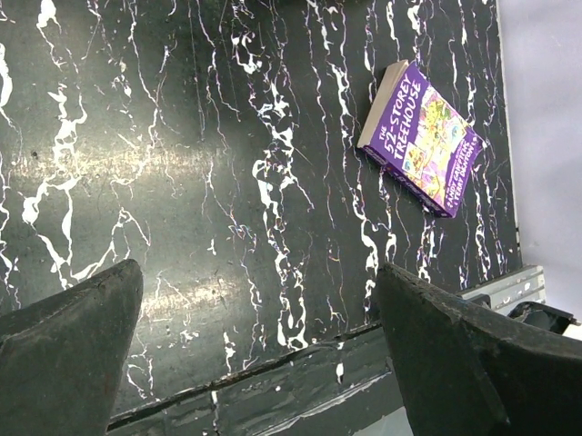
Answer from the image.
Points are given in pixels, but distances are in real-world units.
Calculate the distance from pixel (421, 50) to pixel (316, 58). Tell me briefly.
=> 0.206 meters or so.
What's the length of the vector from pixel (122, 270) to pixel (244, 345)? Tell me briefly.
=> Approximately 0.299 meters.
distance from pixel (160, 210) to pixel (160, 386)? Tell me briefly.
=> Approximately 0.162 meters.
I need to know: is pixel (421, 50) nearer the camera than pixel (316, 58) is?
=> no
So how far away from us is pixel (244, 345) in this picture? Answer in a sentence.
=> It's 0.404 meters away.
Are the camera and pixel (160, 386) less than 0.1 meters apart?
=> no
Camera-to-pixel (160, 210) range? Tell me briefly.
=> Estimated at 0.356 meters.
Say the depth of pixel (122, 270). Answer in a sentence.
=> It's about 0.127 meters away.
